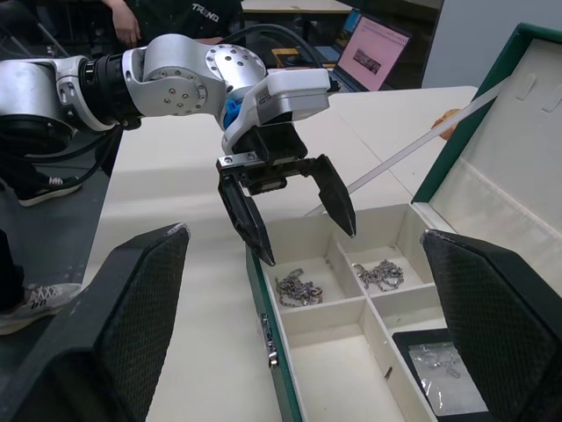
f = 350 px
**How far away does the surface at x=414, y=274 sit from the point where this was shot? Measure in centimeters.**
Roughly 34 cm

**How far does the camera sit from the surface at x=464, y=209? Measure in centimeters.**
Roughly 31 cm

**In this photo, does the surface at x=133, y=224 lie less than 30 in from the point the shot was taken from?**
Yep

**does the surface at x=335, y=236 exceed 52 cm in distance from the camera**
Nope

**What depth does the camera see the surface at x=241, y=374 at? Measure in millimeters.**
Roughly 260 mm

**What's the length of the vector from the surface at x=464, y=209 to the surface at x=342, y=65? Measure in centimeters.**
Roughly 108 cm

